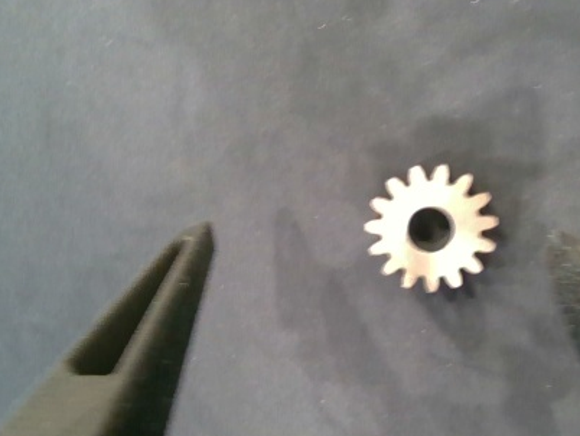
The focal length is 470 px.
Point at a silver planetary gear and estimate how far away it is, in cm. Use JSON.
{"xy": [445, 246], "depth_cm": 16.5}
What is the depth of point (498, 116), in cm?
16.3
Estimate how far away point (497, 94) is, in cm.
16.2
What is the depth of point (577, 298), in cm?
10.5
